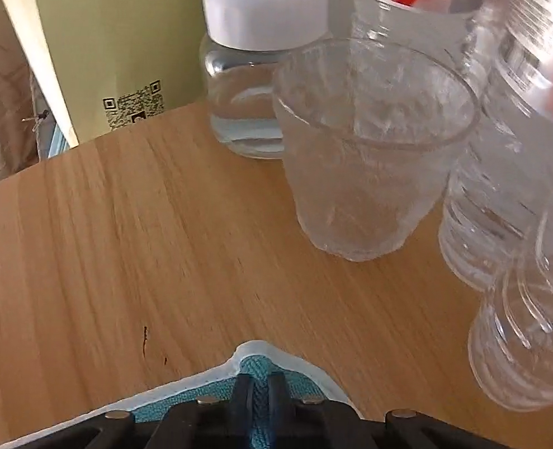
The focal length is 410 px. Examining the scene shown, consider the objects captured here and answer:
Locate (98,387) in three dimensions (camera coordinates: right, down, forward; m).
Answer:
(-0.092, 0.082, 0.187)

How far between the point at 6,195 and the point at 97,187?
81 millimetres

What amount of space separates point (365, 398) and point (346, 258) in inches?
3.25

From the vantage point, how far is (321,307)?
0.22 meters

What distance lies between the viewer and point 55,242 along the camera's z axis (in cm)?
24.6

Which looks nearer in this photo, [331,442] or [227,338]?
[331,442]

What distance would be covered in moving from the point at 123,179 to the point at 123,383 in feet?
0.49

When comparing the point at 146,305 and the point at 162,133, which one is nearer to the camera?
the point at 146,305

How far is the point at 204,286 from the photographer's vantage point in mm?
227

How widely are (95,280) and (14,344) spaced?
0.209ft

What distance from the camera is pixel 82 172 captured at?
0.935 feet

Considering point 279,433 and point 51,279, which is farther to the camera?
point 51,279

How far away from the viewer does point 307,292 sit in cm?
22.5

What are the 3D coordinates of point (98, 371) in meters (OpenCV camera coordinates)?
(-0.094, 0.075, 0.193)

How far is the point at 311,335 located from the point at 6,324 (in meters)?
0.18

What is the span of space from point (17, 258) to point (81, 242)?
0.05 meters

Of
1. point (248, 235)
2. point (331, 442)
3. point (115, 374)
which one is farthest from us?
point (248, 235)

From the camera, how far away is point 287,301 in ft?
0.73

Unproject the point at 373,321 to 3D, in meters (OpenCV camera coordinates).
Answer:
(0.053, 0.051, 0.215)

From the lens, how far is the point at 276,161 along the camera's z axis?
29.0 centimetres

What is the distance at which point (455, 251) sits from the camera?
0.718 feet

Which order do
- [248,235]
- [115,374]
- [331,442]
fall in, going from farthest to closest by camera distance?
[248,235] → [115,374] → [331,442]

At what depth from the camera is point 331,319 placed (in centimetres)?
21.6
